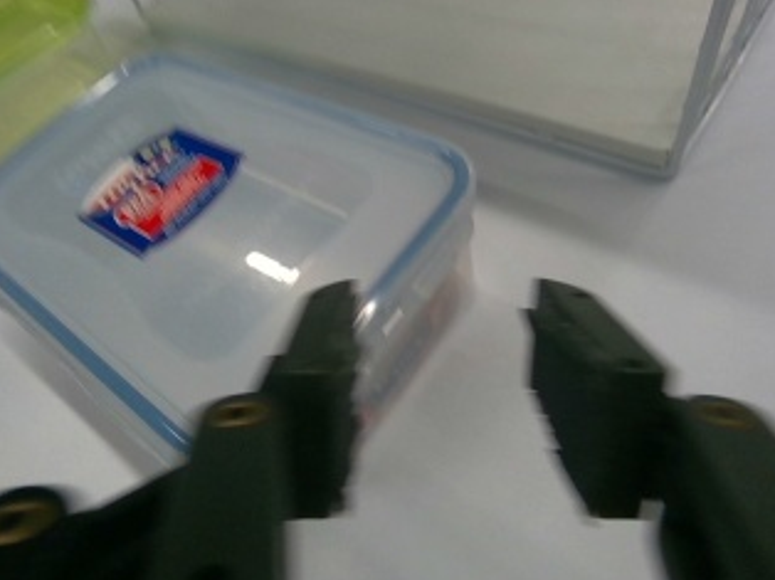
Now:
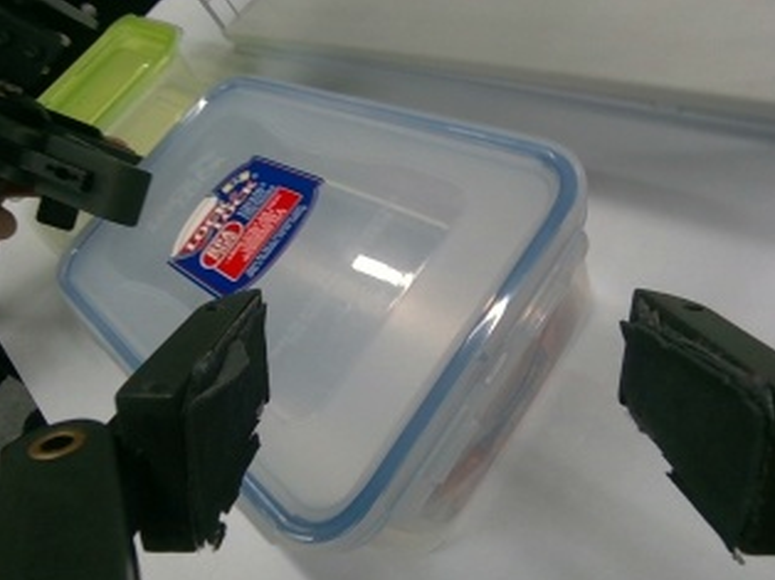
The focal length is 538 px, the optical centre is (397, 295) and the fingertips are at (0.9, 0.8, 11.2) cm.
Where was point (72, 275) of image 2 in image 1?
out of view
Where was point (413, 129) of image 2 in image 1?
[330, 120]
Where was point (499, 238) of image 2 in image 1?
[400, 216]
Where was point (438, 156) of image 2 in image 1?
[350, 145]
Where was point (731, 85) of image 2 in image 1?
[594, 123]
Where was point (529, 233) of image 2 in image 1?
[426, 214]
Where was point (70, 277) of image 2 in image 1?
out of view
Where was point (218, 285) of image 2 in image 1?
[135, 241]
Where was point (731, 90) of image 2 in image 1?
[593, 127]
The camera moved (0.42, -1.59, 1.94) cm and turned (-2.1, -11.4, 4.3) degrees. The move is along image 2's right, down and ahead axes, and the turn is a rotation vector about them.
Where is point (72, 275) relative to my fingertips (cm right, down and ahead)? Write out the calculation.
Same point in image 1: out of view, so can't triangulate
Depth ≈ 21.9 cm
Right of the camera ≈ -13.4 cm
Down from the camera ≈ -0.8 cm
Offset = (right, down, depth) - fingertips = (-13.4, -0.8, 21.9) - (0.9, 0.8, 11.2) = (-14.3, -1.6, 10.7) cm
Is that point where the fingertips would close? no
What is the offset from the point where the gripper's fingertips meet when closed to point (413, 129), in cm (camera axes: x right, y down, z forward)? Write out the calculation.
Same point in image 1: (330, 120)
Lens distortion: small
With the camera's turn undone = (330, 120) rotated by (2.1, 11.4, -4.3) degrees = (423, 101)
Parallax in y = 101 - 129 = -28 px
Pixels from centre = 101 - 295 = -194 px
Depth = (focal length × move down - pixels from centre × move ahead) / parallax = (538 × (-1.59) - (-194) × 1.94) / (-28) = (-855.42 - (-376.36)) / (-28) = -479.06 / (-28) = 17.1 cm
Right of the camera = (x - centre x) × depth / focal length = (413 - 397) × 17.1 / 538 = 0.5 cm
Down from the camera = (y - centre y) × depth / focal length = (129 - 295) × 17.1 / 538 = -5.3 cm
Offset = (right, down, depth) - fingertips = (0.5, -5.3, 17.1) - (0.9, 0.8, 11.2) = (-0.4, -6.1, 5.9) cm
Is that point where the fingertips would close? no
